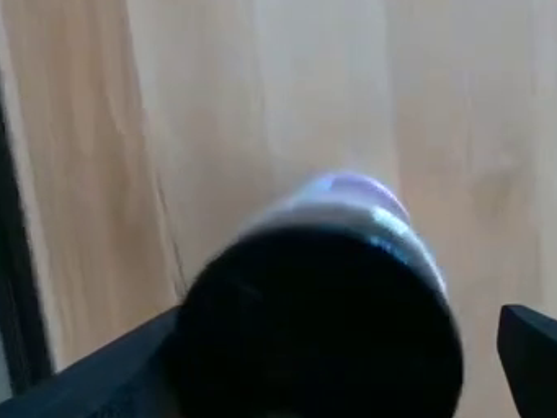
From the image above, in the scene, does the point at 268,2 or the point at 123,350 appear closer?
the point at 123,350

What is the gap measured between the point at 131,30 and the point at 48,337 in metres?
0.123

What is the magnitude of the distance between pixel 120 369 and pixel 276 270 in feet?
0.088

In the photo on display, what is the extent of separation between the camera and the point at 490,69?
17.3 centimetres

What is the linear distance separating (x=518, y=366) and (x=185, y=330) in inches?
2.39

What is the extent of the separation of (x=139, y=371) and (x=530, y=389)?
0.218ft

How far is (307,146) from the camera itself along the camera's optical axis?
185 millimetres

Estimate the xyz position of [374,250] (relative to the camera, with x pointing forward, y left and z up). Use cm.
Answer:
(7.9, -1.5, -0.6)

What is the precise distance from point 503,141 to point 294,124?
2.77 inches

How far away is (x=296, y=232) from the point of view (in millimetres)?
80

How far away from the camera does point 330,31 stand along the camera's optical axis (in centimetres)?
18.0

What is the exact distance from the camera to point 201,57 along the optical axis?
0.616 ft

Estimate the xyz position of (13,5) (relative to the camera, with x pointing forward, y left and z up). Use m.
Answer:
(0.197, 0.094, 0.072)

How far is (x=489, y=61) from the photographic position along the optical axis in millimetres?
172

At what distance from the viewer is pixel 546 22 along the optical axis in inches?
6.62

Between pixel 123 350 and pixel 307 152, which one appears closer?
pixel 123 350

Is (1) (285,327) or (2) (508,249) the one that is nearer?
(1) (285,327)

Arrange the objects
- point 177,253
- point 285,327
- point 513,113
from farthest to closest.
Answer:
point 177,253, point 513,113, point 285,327

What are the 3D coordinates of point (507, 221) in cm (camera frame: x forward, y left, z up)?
(17.7, -7.8, -0.4)

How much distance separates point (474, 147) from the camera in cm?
17.6

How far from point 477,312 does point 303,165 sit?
0.081 m

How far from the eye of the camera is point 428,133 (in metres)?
0.178

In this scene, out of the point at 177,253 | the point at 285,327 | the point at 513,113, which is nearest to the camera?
the point at 285,327
